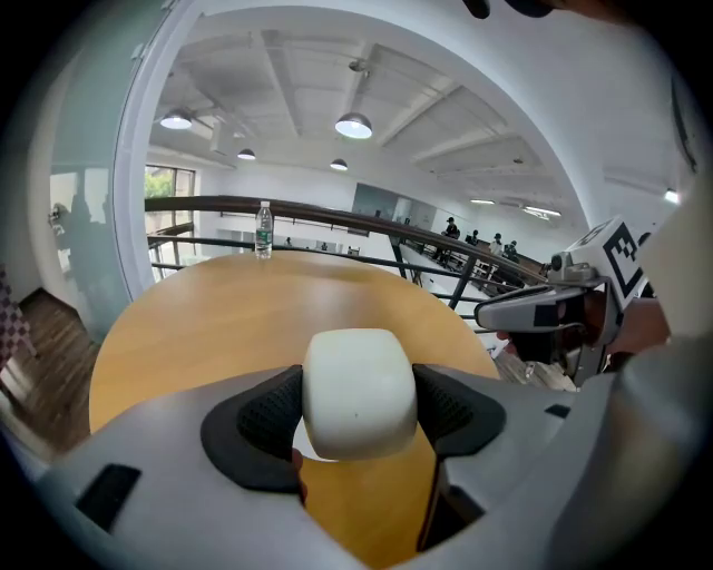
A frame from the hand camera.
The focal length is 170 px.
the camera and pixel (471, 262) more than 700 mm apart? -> Yep.
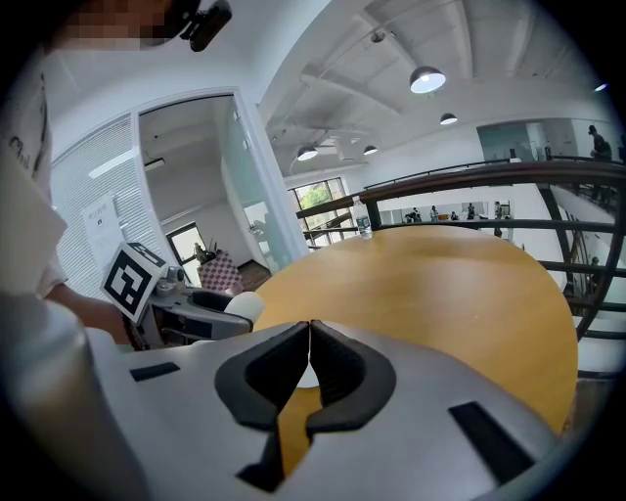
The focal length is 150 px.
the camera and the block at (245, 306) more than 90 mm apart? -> Yep.
